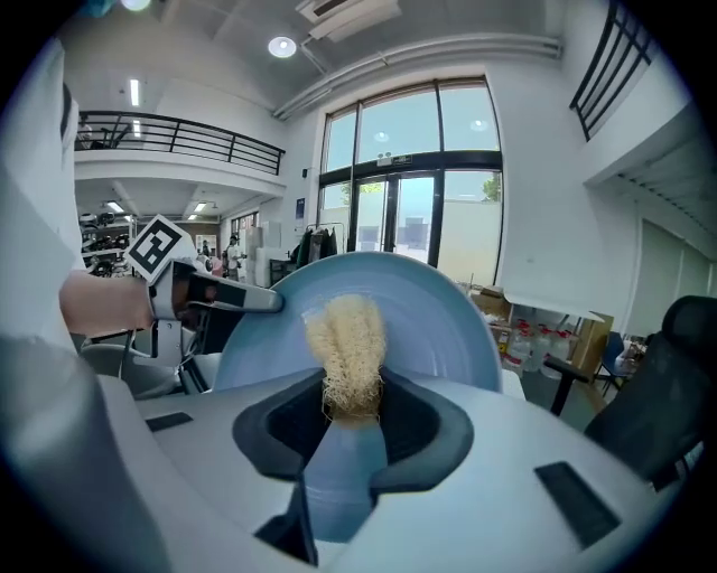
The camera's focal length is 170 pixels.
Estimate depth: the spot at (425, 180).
2.4 metres.
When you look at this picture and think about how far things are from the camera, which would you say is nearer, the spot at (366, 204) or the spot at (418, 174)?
The spot at (418, 174).
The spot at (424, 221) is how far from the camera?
2.5 metres.
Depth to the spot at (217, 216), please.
5.4 metres.
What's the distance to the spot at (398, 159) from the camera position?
2.5 metres.
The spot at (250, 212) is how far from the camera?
4.9 metres.
